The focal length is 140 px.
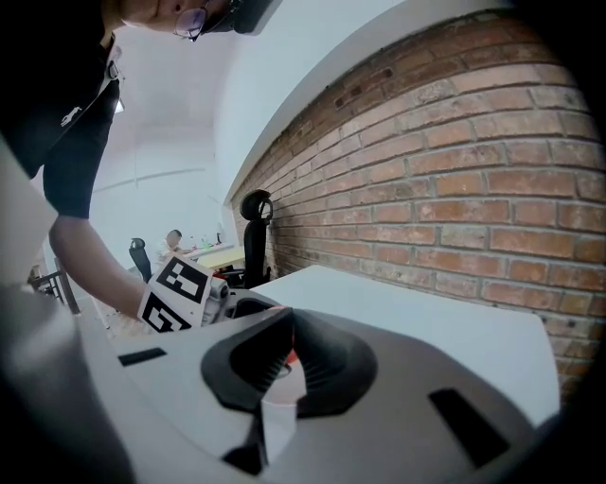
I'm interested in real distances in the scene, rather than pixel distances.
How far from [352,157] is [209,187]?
236.6cm

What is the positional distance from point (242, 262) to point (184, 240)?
1403 mm

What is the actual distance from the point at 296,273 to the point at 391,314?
399 mm

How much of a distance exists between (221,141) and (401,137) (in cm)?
190.8

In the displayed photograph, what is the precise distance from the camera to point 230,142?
1051mm

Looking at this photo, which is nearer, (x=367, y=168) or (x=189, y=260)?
(x=189, y=260)

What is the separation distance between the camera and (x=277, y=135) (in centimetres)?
63.5

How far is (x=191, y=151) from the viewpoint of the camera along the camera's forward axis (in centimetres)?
180.1

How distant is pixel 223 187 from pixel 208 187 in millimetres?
673

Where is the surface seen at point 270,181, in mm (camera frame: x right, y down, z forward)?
(-190, -393, 899)

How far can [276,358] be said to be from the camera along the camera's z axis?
0.09 m

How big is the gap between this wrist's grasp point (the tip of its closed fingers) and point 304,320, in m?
0.02

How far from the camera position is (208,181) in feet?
6.60

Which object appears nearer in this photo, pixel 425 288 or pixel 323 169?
pixel 425 288

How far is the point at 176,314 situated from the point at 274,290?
40.9cm

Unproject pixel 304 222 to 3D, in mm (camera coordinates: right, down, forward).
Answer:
(26, -91, 693)

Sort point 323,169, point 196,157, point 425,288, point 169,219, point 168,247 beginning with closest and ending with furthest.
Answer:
point 425,288 → point 323,169 → point 168,247 → point 169,219 → point 196,157

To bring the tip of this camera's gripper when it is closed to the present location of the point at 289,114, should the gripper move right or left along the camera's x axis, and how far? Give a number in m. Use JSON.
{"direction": "left", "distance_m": 0.034}

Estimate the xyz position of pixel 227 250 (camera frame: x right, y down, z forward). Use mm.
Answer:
(-802, 109, 1515)

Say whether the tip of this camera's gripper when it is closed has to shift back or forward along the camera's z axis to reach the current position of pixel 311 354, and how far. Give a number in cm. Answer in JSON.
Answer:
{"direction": "back", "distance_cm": 2.5}

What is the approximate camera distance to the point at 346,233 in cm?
50.2

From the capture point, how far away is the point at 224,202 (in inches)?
77.75

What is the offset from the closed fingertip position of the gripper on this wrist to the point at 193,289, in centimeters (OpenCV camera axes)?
(-10.4, -0.2, 2.0)

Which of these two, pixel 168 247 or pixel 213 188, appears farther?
pixel 213 188

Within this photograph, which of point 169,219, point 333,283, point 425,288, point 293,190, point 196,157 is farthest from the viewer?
point 196,157

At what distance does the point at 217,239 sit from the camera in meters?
2.12

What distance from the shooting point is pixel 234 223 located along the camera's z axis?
219.4cm
